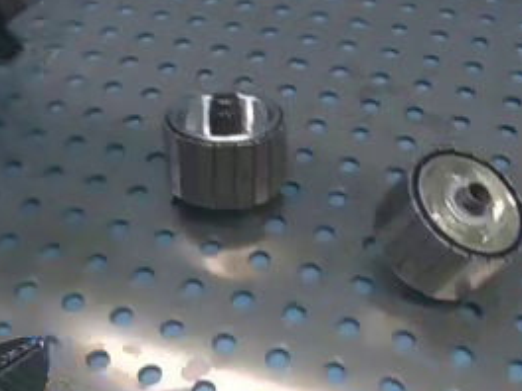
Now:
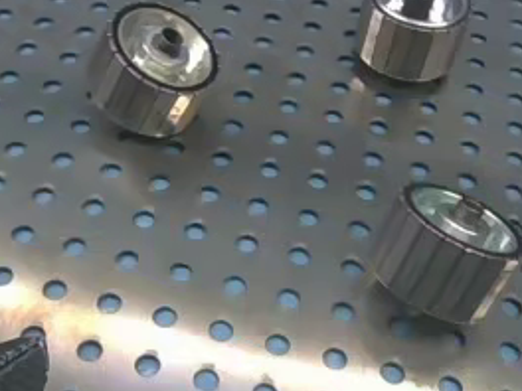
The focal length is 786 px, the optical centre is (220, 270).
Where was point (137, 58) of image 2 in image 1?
[436, 216]
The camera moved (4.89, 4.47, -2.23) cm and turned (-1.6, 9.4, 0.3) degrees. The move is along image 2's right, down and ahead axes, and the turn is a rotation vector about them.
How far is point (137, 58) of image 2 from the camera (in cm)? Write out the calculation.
Match in image 1: (436, 216)
Lens distortion: small
Without the rotation = (436, 216) rotated by (1.6, -9.4, -0.3) degrees = (302, 195)
Parallax in x = 302 - 137 = 165 px
Pixels from centre = 302 - 220 = 82 px
Depth = (focal length * move right - pixels from centre * move ahead) / parallax = (786 * 4.89 - 82 * (-2.23)) / 165 = (3843.54 - (-182.86)) / 165 = 4026.4 / 165 = 24.4 cm
